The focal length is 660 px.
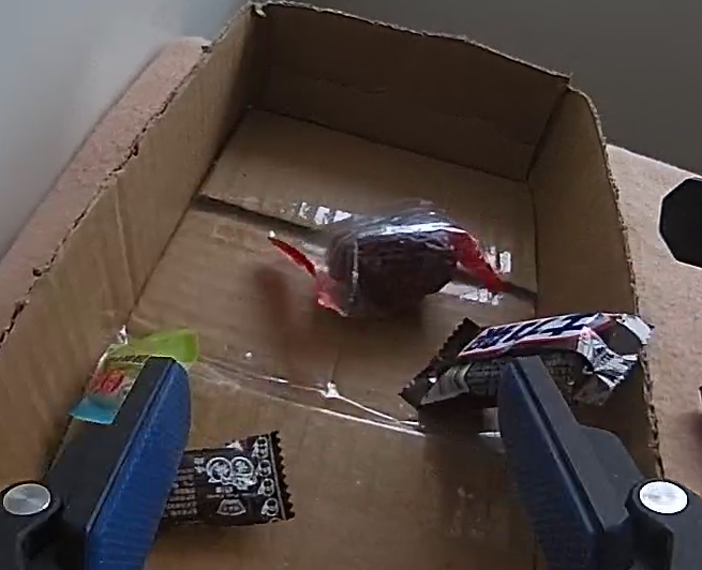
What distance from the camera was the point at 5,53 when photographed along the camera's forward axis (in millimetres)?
205

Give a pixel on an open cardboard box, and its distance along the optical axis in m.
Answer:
(582, 174), 0.265 m

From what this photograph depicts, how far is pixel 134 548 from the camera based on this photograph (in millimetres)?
87

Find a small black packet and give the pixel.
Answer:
[234,479]

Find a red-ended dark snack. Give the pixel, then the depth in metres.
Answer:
(389,254), 0.232 metres

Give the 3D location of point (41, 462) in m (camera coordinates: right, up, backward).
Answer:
(-0.087, -0.053, -0.169)

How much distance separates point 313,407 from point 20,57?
168mm

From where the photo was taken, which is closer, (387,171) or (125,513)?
(125,513)

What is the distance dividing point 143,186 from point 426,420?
124mm

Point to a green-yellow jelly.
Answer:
(132, 366)

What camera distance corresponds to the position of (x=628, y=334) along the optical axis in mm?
186

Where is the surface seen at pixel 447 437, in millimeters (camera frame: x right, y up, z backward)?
(33, -52, -219)

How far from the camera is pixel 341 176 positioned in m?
0.301

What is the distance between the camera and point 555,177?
0.968 feet

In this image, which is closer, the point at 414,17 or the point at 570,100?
the point at 570,100

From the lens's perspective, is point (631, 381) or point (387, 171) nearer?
point (631, 381)

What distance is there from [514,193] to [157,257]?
0.176 m

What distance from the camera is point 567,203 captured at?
0.893 ft

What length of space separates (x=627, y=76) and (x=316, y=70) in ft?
1.972

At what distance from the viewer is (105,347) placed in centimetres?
20.8

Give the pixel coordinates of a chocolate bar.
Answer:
(528,350)

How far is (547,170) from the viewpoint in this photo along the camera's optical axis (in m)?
0.307
